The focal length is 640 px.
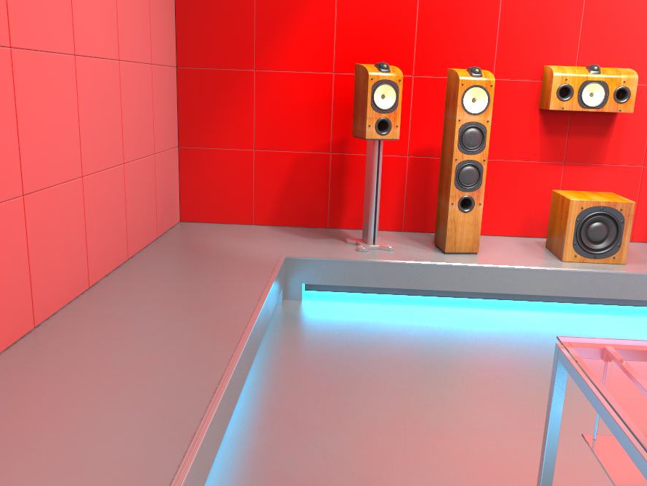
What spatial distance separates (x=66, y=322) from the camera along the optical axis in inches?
97.7

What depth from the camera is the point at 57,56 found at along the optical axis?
2.51 metres

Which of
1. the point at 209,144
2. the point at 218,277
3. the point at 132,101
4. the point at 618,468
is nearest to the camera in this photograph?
the point at 618,468

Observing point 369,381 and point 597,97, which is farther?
point 597,97

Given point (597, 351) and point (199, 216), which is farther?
point (199, 216)

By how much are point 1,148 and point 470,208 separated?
8.01 feet

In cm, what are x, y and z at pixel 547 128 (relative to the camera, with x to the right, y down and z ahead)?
(142, -72, 408)

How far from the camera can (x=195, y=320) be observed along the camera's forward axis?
101 inches

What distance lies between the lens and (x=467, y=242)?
3.72m

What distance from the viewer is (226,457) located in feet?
6.76

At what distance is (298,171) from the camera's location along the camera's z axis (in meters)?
4.23

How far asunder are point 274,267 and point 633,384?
238 centimetres

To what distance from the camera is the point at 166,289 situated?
115 inches

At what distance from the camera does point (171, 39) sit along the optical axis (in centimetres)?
400

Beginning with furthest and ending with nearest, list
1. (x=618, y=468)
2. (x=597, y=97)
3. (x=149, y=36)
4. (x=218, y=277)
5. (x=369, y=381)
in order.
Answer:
(x=597, y=97) > (x=149, y=36) > (x=218, y=277) > (x=369, y=381) > (x=618, y=468)

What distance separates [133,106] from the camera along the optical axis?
3.38m

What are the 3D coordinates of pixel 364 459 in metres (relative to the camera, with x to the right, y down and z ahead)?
(0.13, 0.70, 2.07)

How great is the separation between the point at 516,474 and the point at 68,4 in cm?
241

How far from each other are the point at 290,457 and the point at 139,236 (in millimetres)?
1881

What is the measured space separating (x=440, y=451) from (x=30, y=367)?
4.49 ft

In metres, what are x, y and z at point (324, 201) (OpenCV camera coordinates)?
(0.01, -0.27, 4.27)

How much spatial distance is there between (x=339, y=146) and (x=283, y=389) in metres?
2.05
